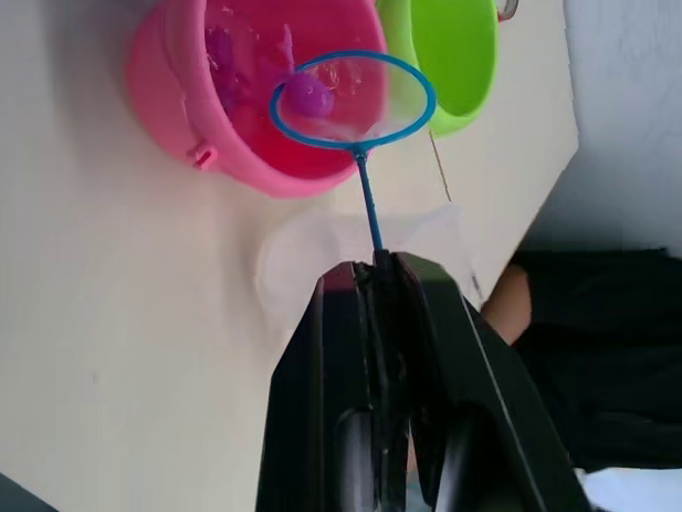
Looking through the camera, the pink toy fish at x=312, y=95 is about 18.8 centimeters away.
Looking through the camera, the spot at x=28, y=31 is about 18.1 centimeters away.
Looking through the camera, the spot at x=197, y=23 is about 16.2 centimeters away.
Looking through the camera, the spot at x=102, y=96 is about 20.3 centimeters away.
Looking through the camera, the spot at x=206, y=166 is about 20.3 centimeters away.
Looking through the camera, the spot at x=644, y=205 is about 82.5 centimeters away.
